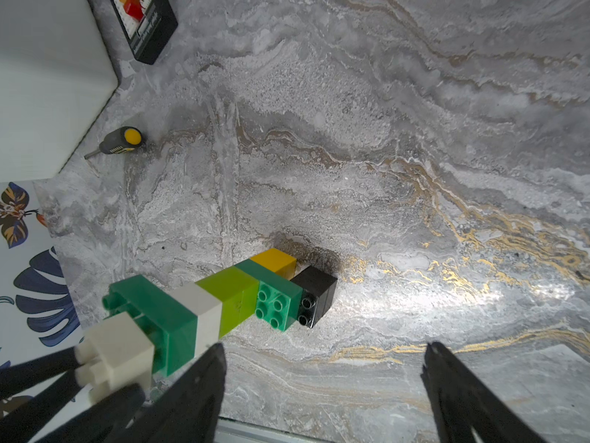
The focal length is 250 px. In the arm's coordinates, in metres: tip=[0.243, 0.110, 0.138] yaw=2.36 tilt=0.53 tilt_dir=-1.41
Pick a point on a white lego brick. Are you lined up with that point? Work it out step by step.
White lego brick: pixel (114, 351)
Spot straight below the gripper: (396, 257)
Error right in the image: about -0.126 m
Error up in the image: about -0.028 m
Image right, in the arm's axes = (cos(yaw), sin(yaw)) = (cos(2.36), sin(2.36)) = (-0.710, 0.704)
Image up, in the arm's axes = (-sin(yaw), cos(yaw)) = (-0.704, -0.710)
Move = error right * image right + error up * image up = -0.126 * (-0.710, 0.704) + (-0.028) * (-0.704, -0.710) = (0.109, -0.069) m
Target = tip + move = (0.243, 0.110) + (0.109, -0.069) = (0.352, 0.041) m
Length of the move = sqrt(0.109^2 + (-0.069)^2) = 0.129 m
Lined up (within 0.02 m)? 0.129 >= 0.02, so no
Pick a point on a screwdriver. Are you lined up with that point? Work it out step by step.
Screwdriver: pixel (122, 140)
Spot straight below the gripper: (396, 257)
Error right in the image: about -0.343 m
Error up in the image: about 0.102 m
Image right, in the arm's axes = (cos(yaw), sin(yaw)) = (cos(2.36), sin(2.36)) = (-0.710, 0.704)
Image up, in the arm's axes = (-sin(yaw), cos(yaw)) = (-0.704, -0.710)
Move = error right * image right + error up * image up = -0.343 * (-0.710, 0.704) + 0.102 * (-0.704, -0.710) = (0.172, -0.314) m
Target = tip + move = (0.243, 0.110) + (0.172, -0.314) = (0.415, -0.204) m
Length of the move = sqrt(0.172^2 + (-0.314)^2) = 0.358 m
Lined up (within 0.02 m)? 0.358 >= 0.02, so no
